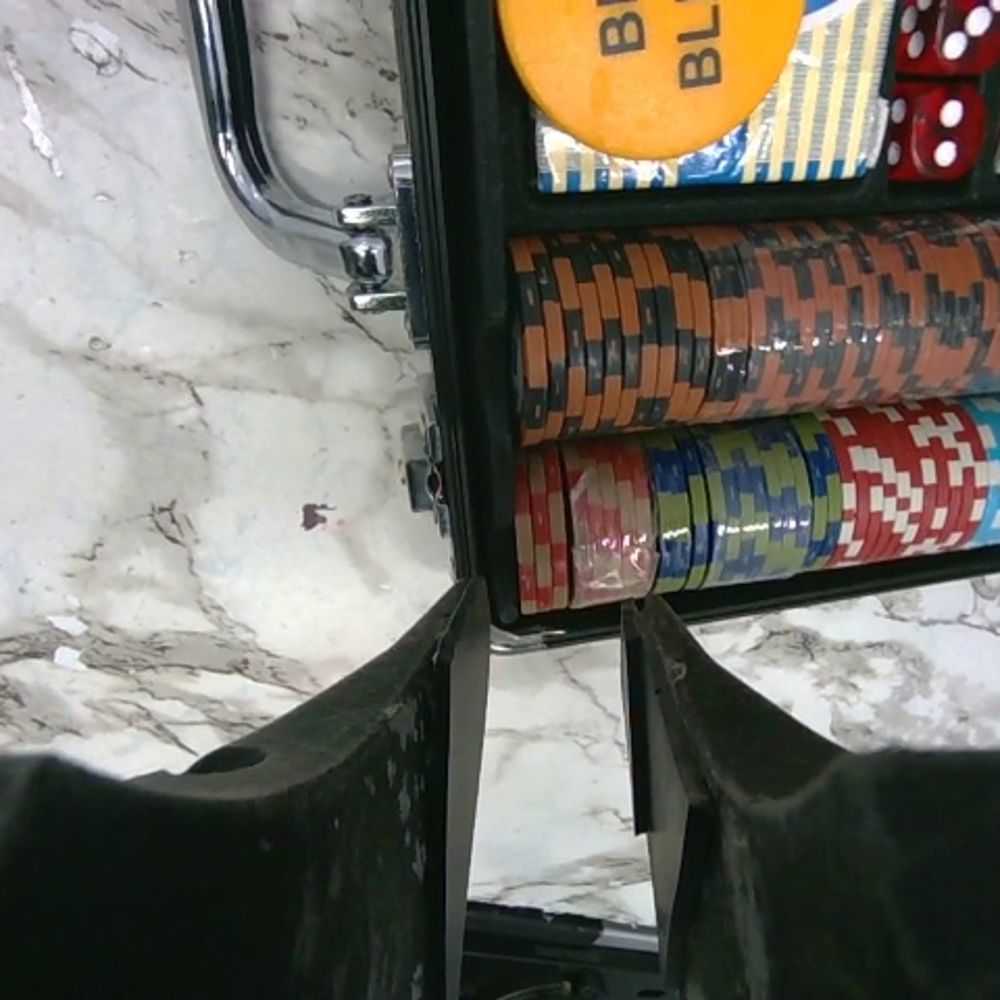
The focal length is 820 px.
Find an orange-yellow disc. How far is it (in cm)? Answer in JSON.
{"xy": [644, 78], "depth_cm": 12.7}
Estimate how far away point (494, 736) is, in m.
0.27
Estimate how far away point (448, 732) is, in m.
0.11
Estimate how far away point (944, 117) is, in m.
0.16
